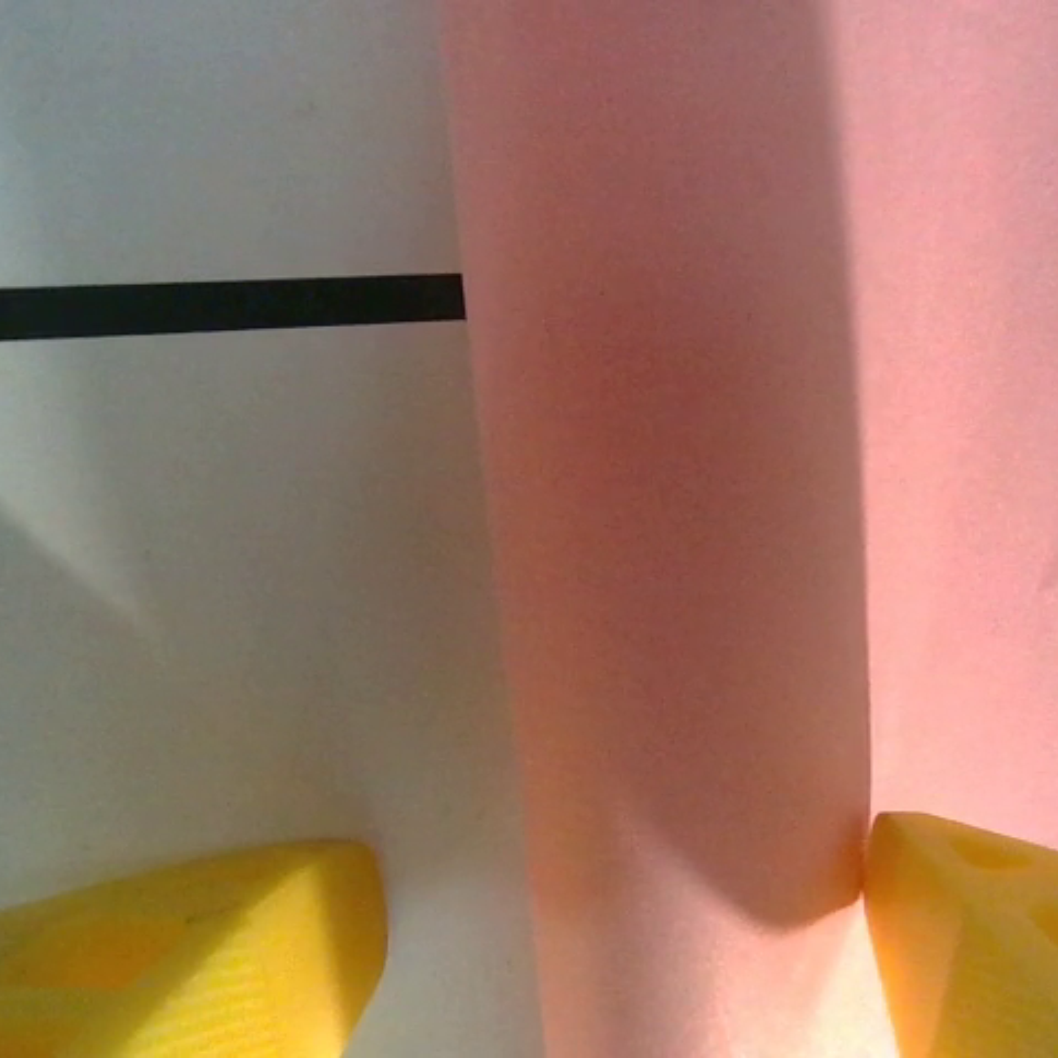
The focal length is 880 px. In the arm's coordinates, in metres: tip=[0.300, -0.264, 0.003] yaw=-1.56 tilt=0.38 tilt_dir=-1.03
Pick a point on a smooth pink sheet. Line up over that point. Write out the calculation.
Smooth pink sheet: pixel (735, 208)
Spot straight below the gripper: (604, 851)
Error right in the picture ≈ 0.010 m
Error up in the picture ≈ 0.065 m
Picture right, in the arm's axes = (cos(yaw), sin(yaw)) = (cos(-1.56), sin(-1.56)) = (0.011, -1.000)
Picture up, in the arm's axes = (-sin(yaw), cos(yaw)) = (1.000, 0.011)
Move = error right * picture right + error up * picture up = 0.010 * (0.011, -1.000) + 0.065 * (1.000, 0.011) = (0.065, -0.009) m
Goal = tip + move = (0.300, -0.264) + (0.065, -0.009) = (0.365, -0.273) m
Distance to move = sqrt(0.065^2 + (-0.009)^2) = 0.066 m
Lined up to begin with (within 0.02 m)? 0.066 >= 0.02, so no
